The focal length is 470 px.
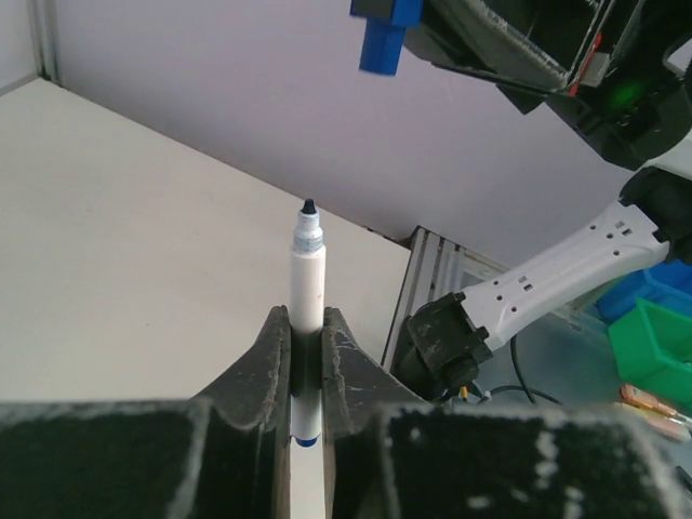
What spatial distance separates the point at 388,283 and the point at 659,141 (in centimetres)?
48.5

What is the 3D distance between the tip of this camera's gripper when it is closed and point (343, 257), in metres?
0.578

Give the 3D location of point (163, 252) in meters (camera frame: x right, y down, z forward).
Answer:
(-0.248, -0.010, 0.614)

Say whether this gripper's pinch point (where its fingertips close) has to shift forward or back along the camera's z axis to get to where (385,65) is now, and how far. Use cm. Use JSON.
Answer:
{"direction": "back", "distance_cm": 4.3}

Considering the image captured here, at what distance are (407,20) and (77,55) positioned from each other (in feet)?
2.931

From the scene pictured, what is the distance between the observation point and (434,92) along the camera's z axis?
2.238 feet

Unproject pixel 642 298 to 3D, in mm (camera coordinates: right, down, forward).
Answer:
(477, 64, 779)

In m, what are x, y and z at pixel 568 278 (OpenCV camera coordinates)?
(0.218, 0.019, 0.473)

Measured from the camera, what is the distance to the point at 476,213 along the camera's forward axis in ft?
2.599

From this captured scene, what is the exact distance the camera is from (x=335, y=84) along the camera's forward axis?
0.710 meters

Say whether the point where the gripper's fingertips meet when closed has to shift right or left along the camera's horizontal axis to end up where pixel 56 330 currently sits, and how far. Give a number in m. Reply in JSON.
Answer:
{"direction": "left", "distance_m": 0.310}

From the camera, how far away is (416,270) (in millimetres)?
756

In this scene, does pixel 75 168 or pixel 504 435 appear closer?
pixel 504 435

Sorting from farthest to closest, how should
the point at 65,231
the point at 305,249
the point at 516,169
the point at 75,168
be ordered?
the point at 516,169, the point at 75,168, the point at 65,231, the point at 305,249

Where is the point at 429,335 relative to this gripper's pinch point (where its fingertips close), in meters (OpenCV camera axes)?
(0.103, 0.065, 0.365)

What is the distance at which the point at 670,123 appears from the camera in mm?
253

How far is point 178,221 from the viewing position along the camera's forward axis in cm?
66.0

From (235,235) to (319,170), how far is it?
0.214m

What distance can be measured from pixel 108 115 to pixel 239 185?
10.25 inches

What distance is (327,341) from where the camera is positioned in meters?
0.110

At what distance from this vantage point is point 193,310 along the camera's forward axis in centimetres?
57.0

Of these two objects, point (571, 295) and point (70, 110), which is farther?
point (70, 110)

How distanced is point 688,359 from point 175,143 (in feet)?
3.084

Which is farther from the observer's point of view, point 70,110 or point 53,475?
point 70,110

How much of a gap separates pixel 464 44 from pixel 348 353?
0.290ft

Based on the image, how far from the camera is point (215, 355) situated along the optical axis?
0.541m

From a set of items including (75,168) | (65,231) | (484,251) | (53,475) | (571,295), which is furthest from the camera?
(484,251)
